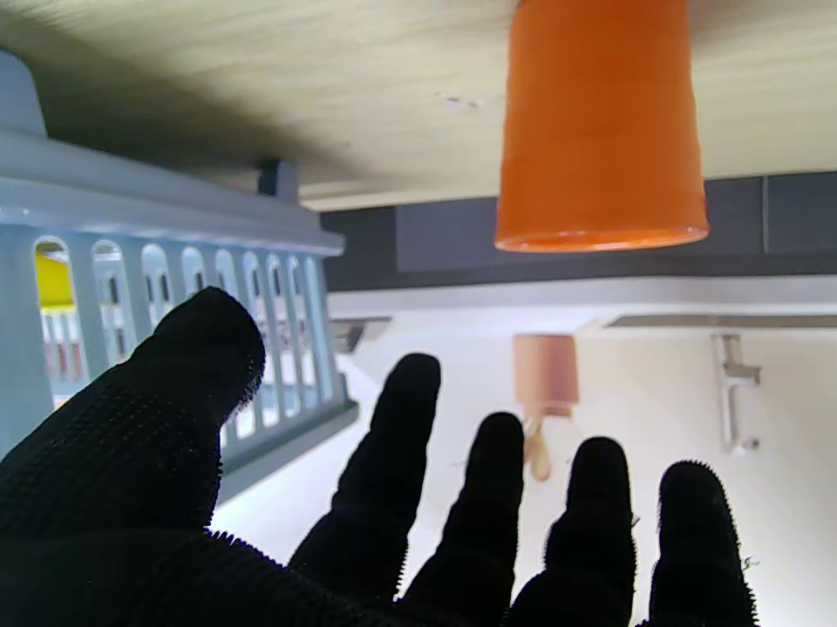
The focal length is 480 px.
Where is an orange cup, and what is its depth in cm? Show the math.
Pixel: (601, 131)
Endpoints: (503, 126), (697, 126)
Size in pixels = 697 - 503 = 194 px
Physical size ≈ 5.8 cm
Depth = focal length × physical size / size in pixels = 480 × 5.8 / 194 = 14.4 cm
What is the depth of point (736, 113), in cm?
26.4
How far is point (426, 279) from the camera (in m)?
0.565
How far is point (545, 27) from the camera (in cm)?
14.3
